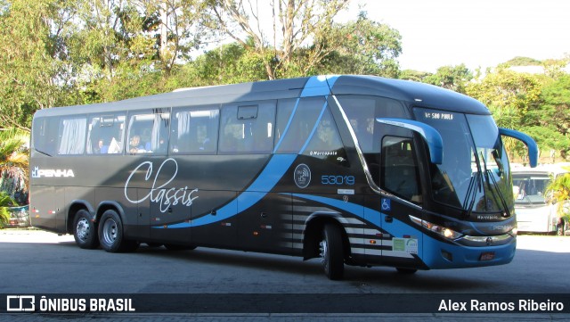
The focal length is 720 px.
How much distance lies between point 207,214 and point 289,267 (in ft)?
6.35

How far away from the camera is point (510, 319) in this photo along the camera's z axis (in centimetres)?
874

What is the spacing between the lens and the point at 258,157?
43.5 ft

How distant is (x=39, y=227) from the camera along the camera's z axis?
1866 centimetres

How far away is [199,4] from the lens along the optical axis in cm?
3772

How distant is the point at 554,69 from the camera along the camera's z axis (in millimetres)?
69125

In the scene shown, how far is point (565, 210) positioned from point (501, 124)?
55.8 feet

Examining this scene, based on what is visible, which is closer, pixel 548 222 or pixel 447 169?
pixel 447 169

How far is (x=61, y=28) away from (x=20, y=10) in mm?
2695

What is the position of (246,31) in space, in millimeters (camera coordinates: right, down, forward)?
(-2061, -6870, 38094)

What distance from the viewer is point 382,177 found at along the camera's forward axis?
1117 centimetres

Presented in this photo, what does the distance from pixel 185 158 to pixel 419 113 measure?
18.6 feet

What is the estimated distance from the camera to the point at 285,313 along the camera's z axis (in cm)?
910

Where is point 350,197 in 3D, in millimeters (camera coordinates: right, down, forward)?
(1061, 592, 11609)

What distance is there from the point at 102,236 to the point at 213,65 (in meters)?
24.6

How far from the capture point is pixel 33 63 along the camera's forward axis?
121 ft

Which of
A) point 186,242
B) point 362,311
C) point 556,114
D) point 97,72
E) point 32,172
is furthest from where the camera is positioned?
point 556,114

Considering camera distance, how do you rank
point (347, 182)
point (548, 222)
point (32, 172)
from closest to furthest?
1. point (347, 182)
2. point (32, 172)
3. point (548, 222)

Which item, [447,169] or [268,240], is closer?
[447,169]

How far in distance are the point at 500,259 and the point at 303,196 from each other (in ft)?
11.2

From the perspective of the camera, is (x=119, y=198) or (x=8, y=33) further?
(x=8, y=33)

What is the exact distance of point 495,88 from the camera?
194ft

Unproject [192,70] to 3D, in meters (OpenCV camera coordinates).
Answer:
(-5.00, -4.93, 38.88)
